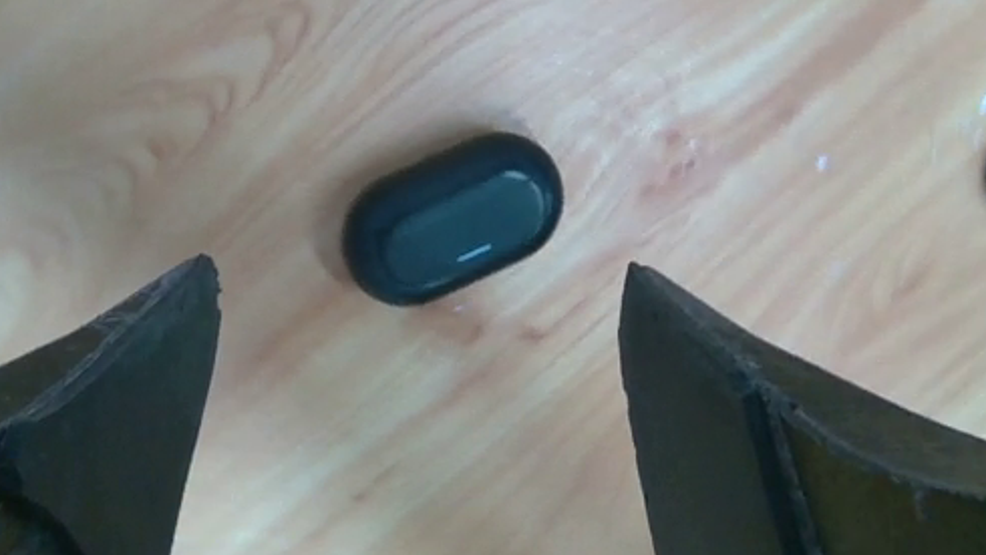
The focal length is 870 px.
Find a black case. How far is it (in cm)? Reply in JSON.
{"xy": [453, 216], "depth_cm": 24.6}
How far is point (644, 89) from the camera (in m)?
0.274
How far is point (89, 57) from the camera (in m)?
0.234
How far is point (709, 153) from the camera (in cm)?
28.4
